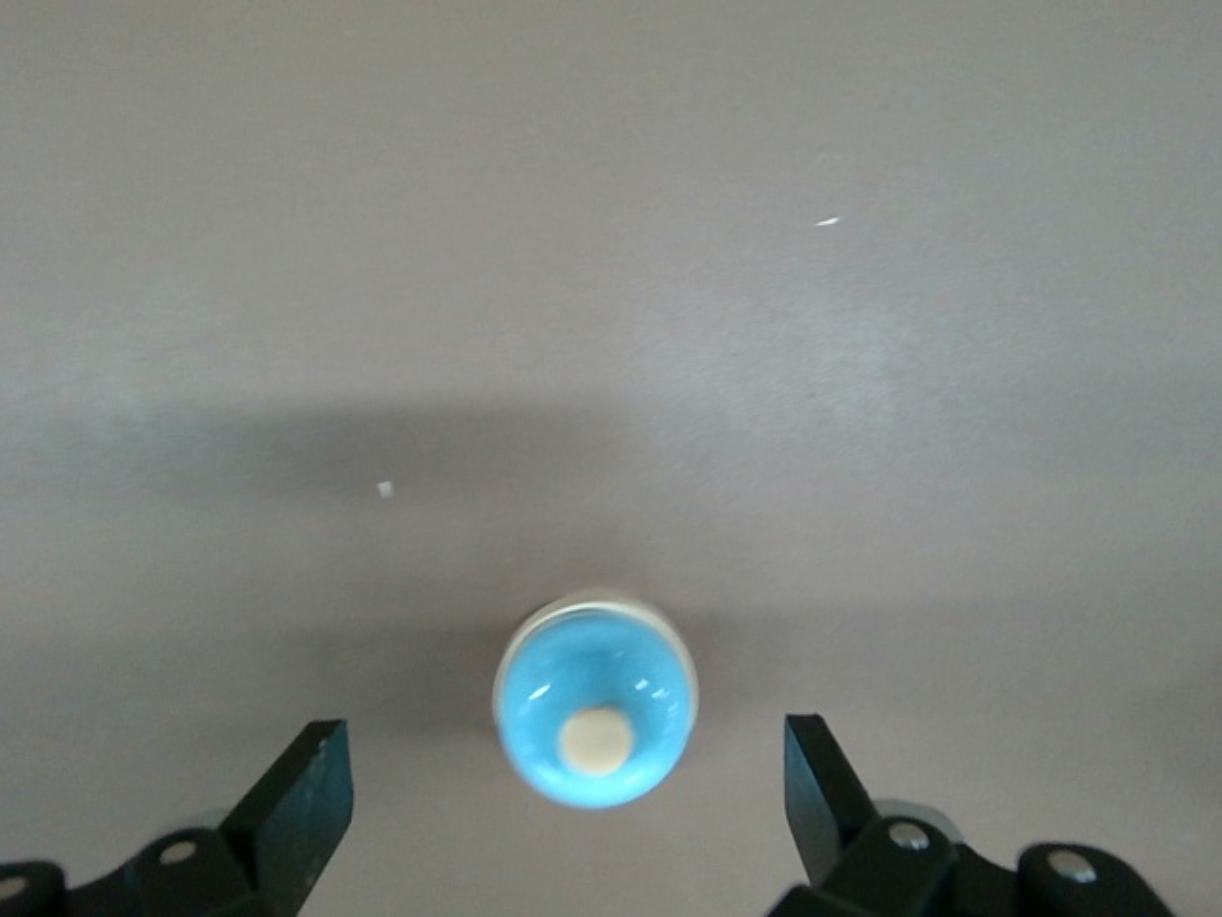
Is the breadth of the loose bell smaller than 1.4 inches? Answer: No.
